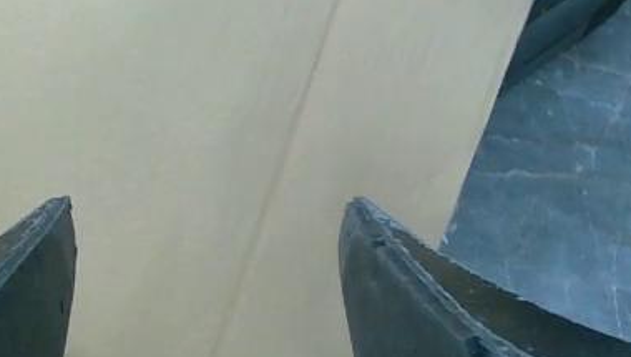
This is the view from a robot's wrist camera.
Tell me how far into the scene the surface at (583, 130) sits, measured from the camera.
I'd say 401 mm.
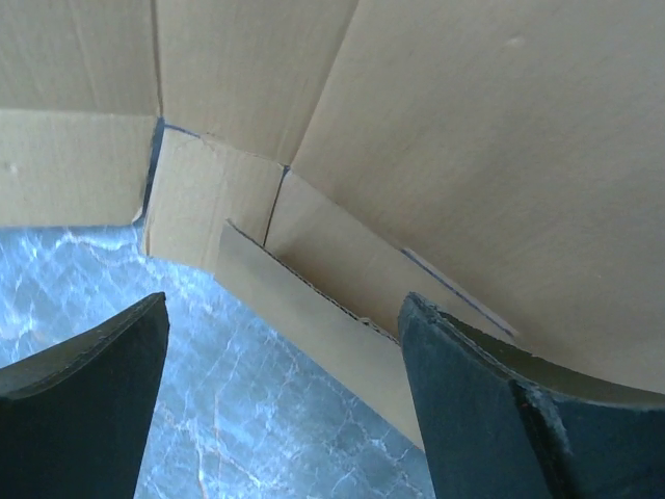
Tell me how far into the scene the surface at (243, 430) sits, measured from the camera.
I'd say 209 mm.
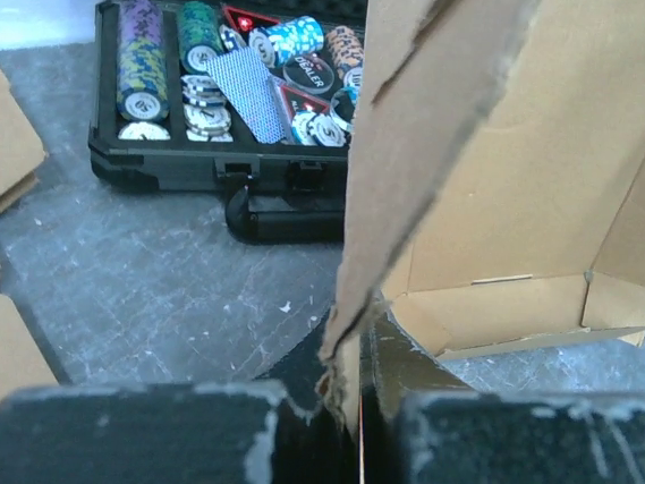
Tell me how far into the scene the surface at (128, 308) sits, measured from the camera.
I'd say 366 mm.
